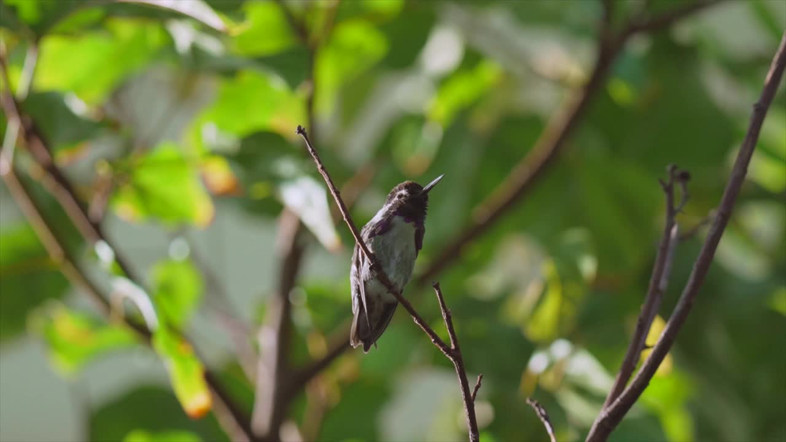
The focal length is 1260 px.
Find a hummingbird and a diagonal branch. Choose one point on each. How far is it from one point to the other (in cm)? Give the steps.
Hummingbird: pixel (390, 255), depth ≈ 51.3 cm
Diagonal branch: pixel (653, 288), depth ≈ 57.9 cm
Gap in the image plane ≈ 12.1 cm
Depth gap = 57.9 - 51.3 = 6.6 cm
Total distance = √(gap in the image plane² + depth gap²) = √(12.1² + 6.6²) = 13.8 cm
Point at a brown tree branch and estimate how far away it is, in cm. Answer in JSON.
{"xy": [392, 288], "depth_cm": 47.7}
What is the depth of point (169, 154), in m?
0.853
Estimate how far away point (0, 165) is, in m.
0.765
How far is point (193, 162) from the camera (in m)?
0.864
